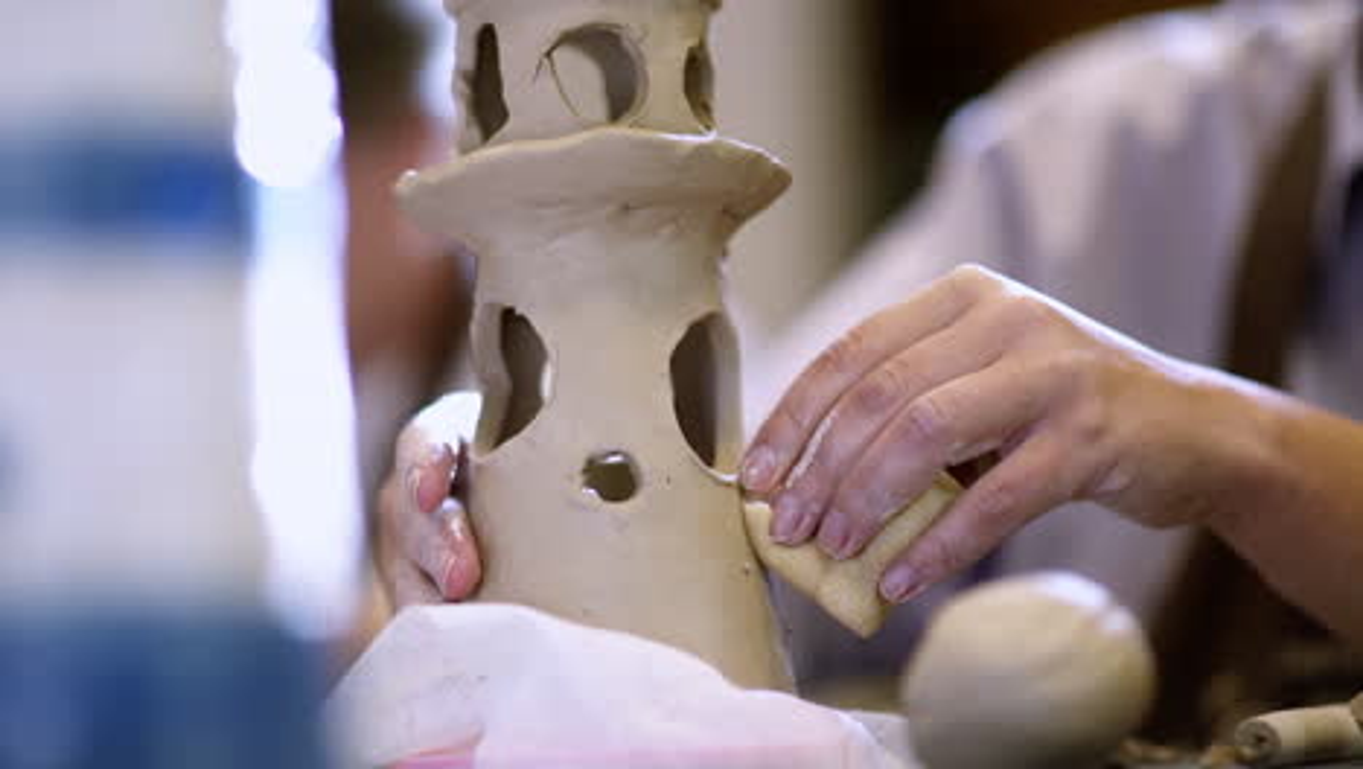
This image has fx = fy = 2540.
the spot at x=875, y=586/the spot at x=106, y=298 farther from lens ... The spot at x=875, y=586
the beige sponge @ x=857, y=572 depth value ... 93.0 centimetres
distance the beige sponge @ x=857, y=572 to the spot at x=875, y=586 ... 0.9 centimetres
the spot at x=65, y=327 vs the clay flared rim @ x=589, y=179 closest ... The spot at x=65, y=327
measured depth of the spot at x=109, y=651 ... 67.0 centimetres
